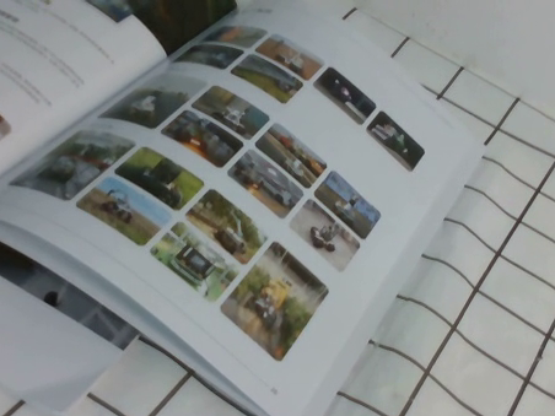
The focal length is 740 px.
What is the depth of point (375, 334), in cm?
40.0
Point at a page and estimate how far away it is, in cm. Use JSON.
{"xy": [252, 196], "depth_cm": 40.2}
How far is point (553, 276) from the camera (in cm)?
46.4
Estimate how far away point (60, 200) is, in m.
0.36
